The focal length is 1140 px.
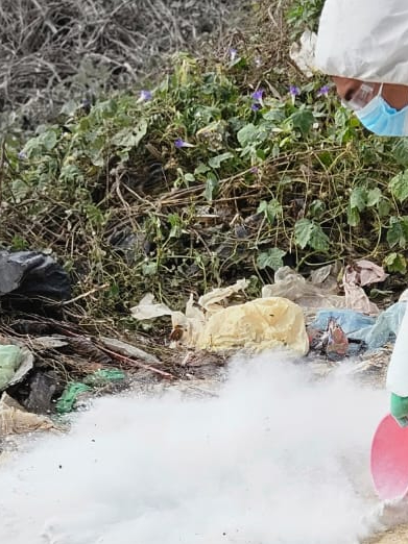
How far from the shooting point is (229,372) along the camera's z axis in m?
3.93

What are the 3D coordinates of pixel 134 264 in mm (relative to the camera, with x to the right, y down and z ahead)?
(-289, -31, 4793)

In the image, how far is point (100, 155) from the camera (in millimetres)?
5194

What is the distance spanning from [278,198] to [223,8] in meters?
2.69

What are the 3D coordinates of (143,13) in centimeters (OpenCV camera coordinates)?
(-38, -164, 735)

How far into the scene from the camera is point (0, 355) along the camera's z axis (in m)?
3.97

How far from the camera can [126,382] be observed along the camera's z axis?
3.97m

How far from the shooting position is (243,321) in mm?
4123

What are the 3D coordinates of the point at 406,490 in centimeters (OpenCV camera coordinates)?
(52, 57, 289)

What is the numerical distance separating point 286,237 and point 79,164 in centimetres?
103

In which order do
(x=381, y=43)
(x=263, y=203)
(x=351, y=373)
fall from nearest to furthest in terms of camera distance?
(x=381, y=43)
(x=351, y=373)
(x=263, y=203)

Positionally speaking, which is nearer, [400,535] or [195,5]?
[400,535]

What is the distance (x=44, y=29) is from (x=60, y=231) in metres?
2.89

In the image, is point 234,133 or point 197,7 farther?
point 197,7

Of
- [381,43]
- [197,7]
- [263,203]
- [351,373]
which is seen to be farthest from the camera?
[197,7]

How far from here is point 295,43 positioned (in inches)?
228

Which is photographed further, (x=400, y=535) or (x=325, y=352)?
(x=325, y=352)

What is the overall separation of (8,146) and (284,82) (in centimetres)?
137

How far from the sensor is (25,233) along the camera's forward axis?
16.1 feet

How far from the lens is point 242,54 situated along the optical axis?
578cm

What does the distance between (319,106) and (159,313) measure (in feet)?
4.38

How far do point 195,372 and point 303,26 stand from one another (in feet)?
8.06

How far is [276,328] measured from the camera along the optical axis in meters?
4.08
